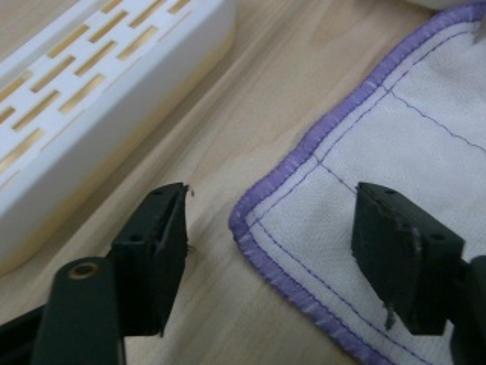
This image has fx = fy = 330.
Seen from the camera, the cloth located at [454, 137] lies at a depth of 0.115 m.
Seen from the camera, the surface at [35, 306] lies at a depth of 0.109 m.
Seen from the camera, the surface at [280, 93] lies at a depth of 0.138 m.
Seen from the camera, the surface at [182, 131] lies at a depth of 0.133 m.
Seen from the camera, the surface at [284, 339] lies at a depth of 0.101 m.
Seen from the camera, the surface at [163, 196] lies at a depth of 0.088 m.
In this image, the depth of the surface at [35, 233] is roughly 0.111 m.
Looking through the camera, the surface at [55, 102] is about 0.128 m away.
